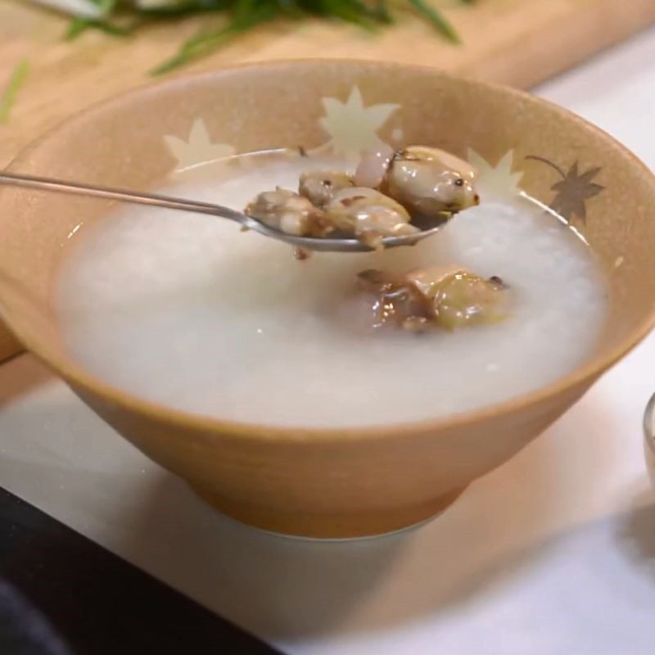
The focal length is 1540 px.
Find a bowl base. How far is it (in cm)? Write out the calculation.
Location: (328, 520)
Opposite edges: (196, 493), (449, 505)
Apparent span = √((449 - 196)² + (505 - 493)²) = 253 px
True span ≈ 6.4 cm
Distance = focal length · true span / apparent span = 1540 · 6.4 / 253 = 39.0 cm
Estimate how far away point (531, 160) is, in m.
0.45
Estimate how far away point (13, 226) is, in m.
0.40
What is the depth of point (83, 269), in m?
0.43
